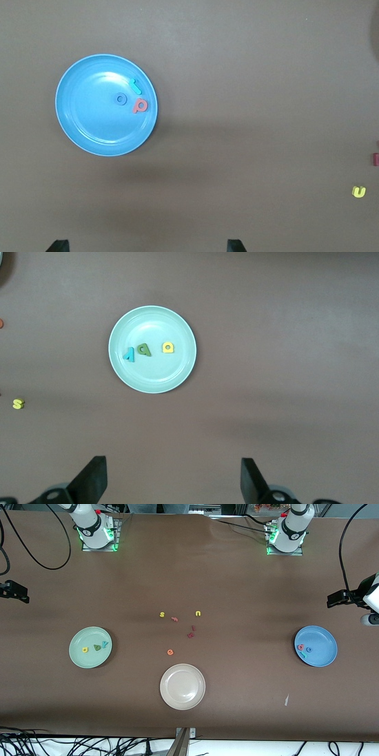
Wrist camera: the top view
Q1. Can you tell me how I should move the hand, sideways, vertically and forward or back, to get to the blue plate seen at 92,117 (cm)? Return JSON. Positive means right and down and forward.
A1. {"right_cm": -14, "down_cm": -8, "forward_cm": 38}

